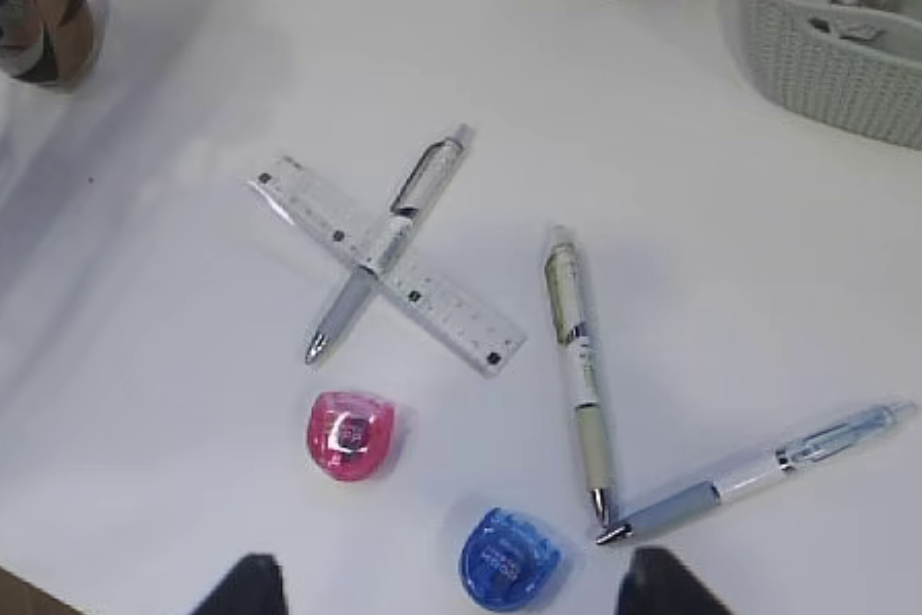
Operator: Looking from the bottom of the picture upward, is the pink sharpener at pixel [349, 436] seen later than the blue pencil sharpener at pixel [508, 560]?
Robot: Yes
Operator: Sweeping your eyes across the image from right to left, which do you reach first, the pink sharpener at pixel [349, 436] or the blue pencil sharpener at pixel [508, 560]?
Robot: The blue pencil sharpener
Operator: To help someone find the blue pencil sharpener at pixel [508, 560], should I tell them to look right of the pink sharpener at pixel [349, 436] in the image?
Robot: Yes
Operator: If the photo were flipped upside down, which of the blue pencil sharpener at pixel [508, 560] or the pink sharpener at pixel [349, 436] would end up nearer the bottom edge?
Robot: The pink sharpener
